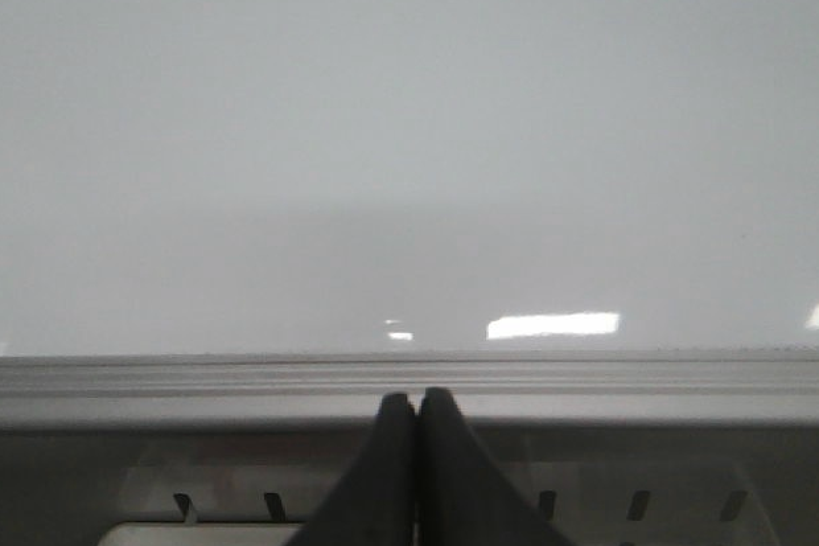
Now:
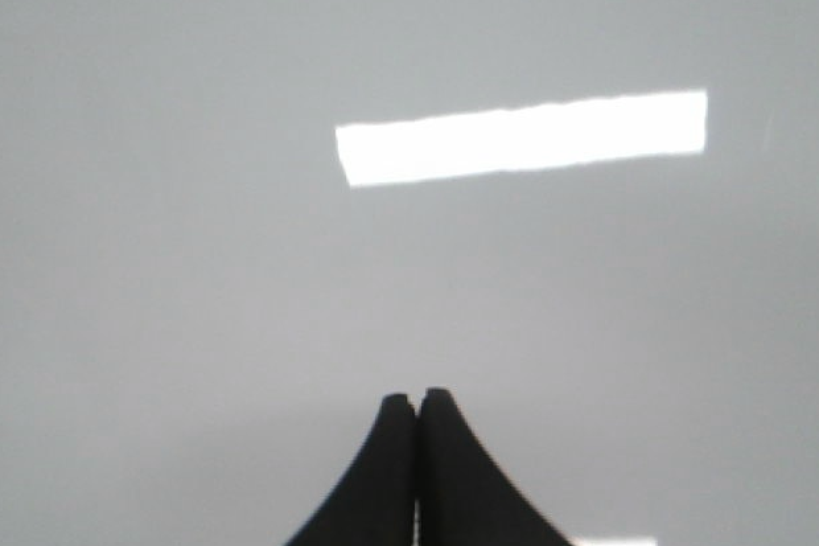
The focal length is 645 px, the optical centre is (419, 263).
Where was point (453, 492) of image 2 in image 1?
on the gripper
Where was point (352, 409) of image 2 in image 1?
[311, 138]
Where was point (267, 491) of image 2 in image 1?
[219, 228]
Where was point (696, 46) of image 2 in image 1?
out of view
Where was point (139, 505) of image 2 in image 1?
[74, 244]
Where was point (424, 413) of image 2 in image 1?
on the gripper
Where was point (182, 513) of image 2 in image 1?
[125, 252]
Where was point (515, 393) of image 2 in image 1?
[503, 117]
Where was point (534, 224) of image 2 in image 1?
out of view
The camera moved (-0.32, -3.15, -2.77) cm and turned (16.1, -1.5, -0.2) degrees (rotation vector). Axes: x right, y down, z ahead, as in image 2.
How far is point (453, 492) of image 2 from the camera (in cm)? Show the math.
In image 1: it moves with the camera, so can't triangulate
Estimated depth ~ 8.1 cm
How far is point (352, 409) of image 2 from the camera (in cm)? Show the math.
In image 1: (311, 138)
Lens distortion: small
Corrected for the turn = (311, 138) rotated by (-16.1, 1.5, 0.2) degrees = (330, 321)
Disparity in y = 321 - 409 = -88 px
Pixels from centre = 321 - 263 = 58 px
Depth = (focal length * move down - pixels from centre * move ahead) / disparity = (645 * (-3.15) - 58 * (-2.77)) / (-88) = (-2031.75 - (-160.66)) / (-88) = -1871.09 / (-88) = 21.3 cm
